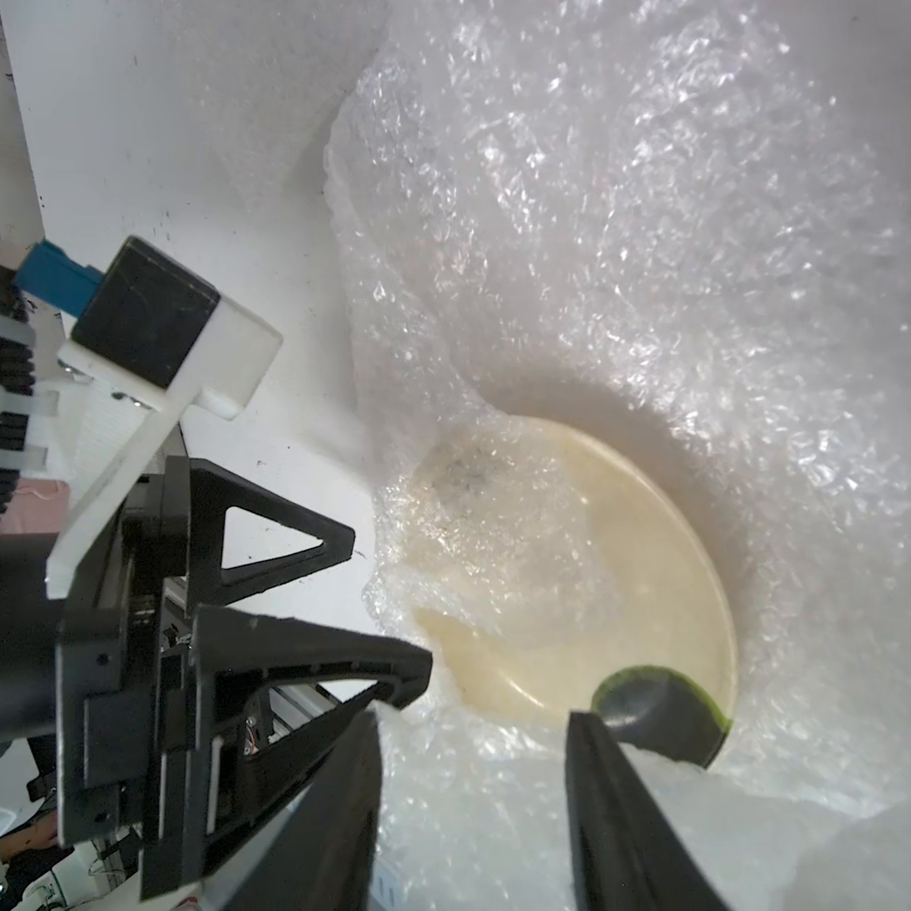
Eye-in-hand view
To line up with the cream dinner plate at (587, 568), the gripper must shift right.
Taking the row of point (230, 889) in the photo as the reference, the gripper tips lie above it.
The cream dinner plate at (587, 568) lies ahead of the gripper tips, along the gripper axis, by 0.104m.
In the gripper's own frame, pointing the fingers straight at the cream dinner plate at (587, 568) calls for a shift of 0.049m right and 0.044m down.
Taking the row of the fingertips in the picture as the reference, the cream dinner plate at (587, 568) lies above it.
